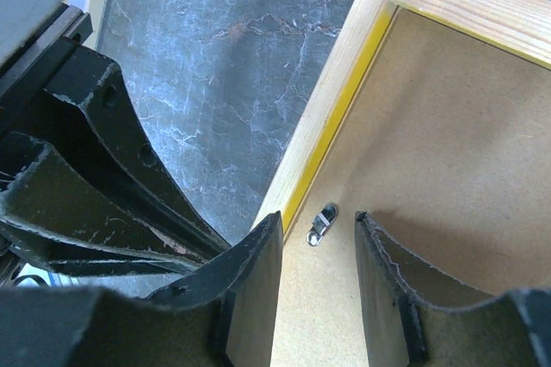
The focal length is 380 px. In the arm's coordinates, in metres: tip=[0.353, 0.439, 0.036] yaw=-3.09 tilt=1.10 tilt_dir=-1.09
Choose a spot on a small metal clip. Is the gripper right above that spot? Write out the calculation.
Small metal clip: at (325, 218)
Going straight down, the gripper lands at: (343, 218)
Error right in the image ≈ -0.008 m
Error up in the image ≈ 0.000 m
Image right, in the arm's axes = (cos(yaw), sin(yaw)) = (cos(-3.09), sin(-3.09)) = (-0.999, -0.052)
Image up, in the arm's axes = (-sin(yaw), cos(yaw)) = (0.052, -0.999)
Move = error right · image right + error up · image up = -0.008 · (-0.999, -0.052) + 0.000 · (0.052, -0.999) = (0.008, 0.000) m
Target = tip + move = (0.353, 0.439) + (0.008, 0.000) = (0.361, 0.439) m
Length of the move = √(0.008² + 0.000²) = 0.008 m
Lined up (within 0.02 m)? 0.008 < 0.02, so yes
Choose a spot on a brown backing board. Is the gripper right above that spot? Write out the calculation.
Brown backing board: at (507, 168)
Going straight down, the gripper lands at: (343, 218)
Error right in the image ≈ 0.066 m
Error up in the image ≈ 0.019 m
Image right, in the arm's axes = (cos(yaw), sin(yaw)) = (cos(-3.09), sin(-3.09)) = (-0.999, -0.052)
Image up, in the arm's axes = (-sin(yaw), cos(yaw)) = (0.052, -0.999)
Move = error right · image right + error up · image up = 0.066 · (-0.999, -0.052) + 0.019 · (0.052, -0.999) = (-0.065, -0.022) m
Target = tip + move = (0.353, 0.439) + (-0.065, -0.022) = (0.288, 0.417) m
Length of the move = √((-0.065)² + (-0.022)²) = 0.069 m
Lined up (within 0.02 m)? 0.069 ≥ 0.02, so no
